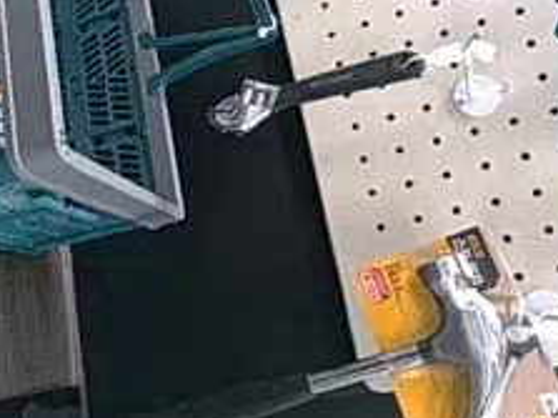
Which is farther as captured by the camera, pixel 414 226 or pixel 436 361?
pixel 414 226

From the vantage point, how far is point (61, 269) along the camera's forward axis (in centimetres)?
53.0

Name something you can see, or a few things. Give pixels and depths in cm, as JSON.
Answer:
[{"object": "basket", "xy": [86, 73], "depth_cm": 49.1}]

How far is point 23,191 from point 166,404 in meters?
0.255

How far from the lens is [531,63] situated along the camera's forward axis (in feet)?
1.482

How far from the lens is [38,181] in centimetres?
29.2

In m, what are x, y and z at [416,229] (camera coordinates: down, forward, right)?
(0.016, 0.445, 0.106)

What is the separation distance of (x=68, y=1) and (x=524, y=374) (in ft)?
1.623

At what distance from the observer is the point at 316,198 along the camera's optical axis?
48.2 cm

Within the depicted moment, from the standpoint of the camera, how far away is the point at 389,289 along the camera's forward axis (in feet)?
1.203

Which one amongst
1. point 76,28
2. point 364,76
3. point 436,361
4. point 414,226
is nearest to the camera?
point 436,361

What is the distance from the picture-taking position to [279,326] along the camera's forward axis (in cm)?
47.6

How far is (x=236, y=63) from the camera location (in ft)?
1.715

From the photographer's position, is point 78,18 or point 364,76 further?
point 78,18

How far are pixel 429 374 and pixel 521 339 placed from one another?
5.9 cm

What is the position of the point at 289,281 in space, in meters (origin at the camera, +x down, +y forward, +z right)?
(0.063, 0.480, 0.007)

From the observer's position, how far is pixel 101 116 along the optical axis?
0.480 m

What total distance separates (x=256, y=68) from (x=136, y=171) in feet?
0.503
